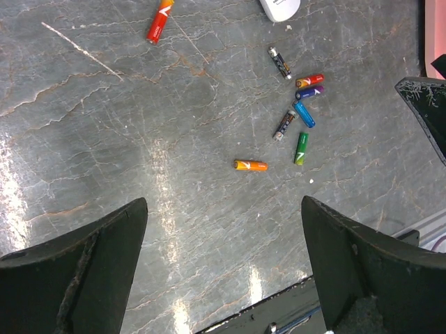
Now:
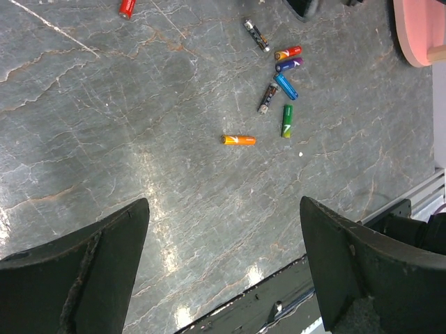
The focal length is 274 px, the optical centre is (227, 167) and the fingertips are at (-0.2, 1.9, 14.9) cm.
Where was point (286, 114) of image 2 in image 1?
[300, 142]
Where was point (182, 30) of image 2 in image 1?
[206, 55]
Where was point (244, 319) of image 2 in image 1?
out of view
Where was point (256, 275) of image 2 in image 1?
[254, 296]
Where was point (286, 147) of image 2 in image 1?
[297, 174]
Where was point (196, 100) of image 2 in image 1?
[213, 124]
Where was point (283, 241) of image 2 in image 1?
[284, 265]
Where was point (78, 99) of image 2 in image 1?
[99, 120]
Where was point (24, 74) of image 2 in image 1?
[52, 96]
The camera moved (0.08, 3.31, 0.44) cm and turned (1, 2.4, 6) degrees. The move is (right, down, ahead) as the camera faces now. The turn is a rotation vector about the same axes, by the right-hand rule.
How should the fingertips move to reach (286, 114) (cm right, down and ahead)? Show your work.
Match in image 1: (300, 142)
Lens distortion: small
With the camera's turn undone = (300, 142) rotated by (-1, -2.4, -6) degrees = (285, 140)
Disparity in y = 140 - 114 = 26 px
Pixels from centre = 140 - 167 = -27 px
Depth = (focal length * move down - pixels from centre * move ahead) / disparity = (274 * 3.31 - (-27) * 0.44) / 26 = (906.94 - (-11.88)) / 26 = 918.82 / 26 = 35.3 cm
Right of the camera = (x - centre x) * depth / focal length = (286 - 227) * 35.3 / 274 = 7.6 cm
Down from the camera = (y - centre y) * depth / focal length = (114 - 167) * 35.3 / 274 = -6.8 cm
Offset = (right, down, depth) - fingertips = (7.6, -6.8, 35.3) - (-0.2, 1.9, 14.9) = (7.8, -8.7, 20.4) cm
Is that point where the fingertips would close? no
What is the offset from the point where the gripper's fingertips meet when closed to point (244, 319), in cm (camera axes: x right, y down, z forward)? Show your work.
Match in image 1: out of view, so can't triangulate
Depth ≈ 34.9 cm
Right of the camera ≈ 2.3 cm
Down from the camera ≈ 19.6 cm
Offset = (right, down, depth) - fingertips = (2.3, 19.6, 34.9) - (-0.2, 1.9, 14.9) = (2.5, 17.7, 20.0) cm
Is that point where the fingertips would close? no
